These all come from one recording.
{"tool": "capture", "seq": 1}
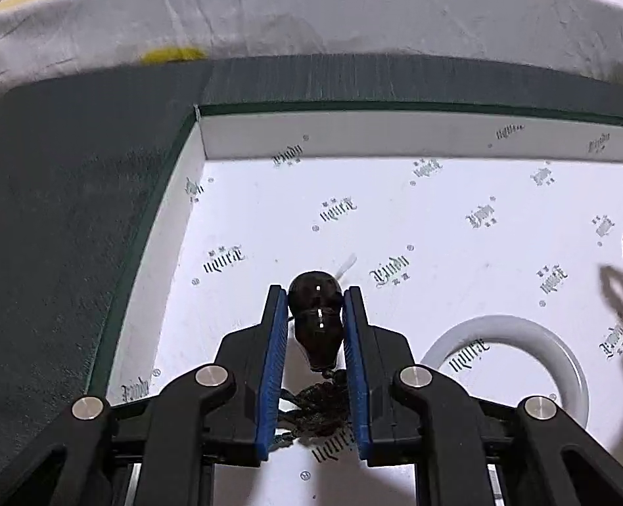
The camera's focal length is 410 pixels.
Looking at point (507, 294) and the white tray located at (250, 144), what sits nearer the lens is point (507, 294).
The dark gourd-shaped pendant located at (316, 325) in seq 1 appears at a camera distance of 11.4 centimetres.
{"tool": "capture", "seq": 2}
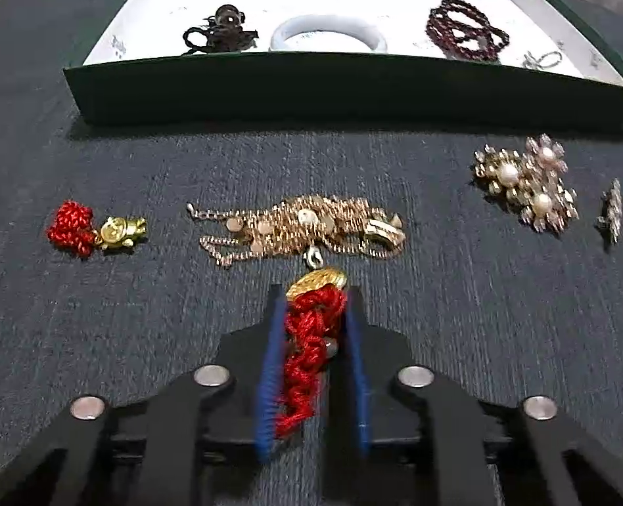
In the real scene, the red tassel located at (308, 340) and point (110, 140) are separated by 13.4 centimetres, point to point.
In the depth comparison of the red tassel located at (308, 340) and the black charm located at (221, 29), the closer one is the red tassel.
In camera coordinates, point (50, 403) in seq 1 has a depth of 12.9 centimetres.
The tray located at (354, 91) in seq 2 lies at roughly 16.9 centimetres from the camera.
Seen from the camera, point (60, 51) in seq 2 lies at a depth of 21.8 centimetres.
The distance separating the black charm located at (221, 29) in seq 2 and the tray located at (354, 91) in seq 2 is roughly 9.3 centimetres.
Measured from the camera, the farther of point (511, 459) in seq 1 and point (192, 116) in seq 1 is point (192, 116) in seq 1.
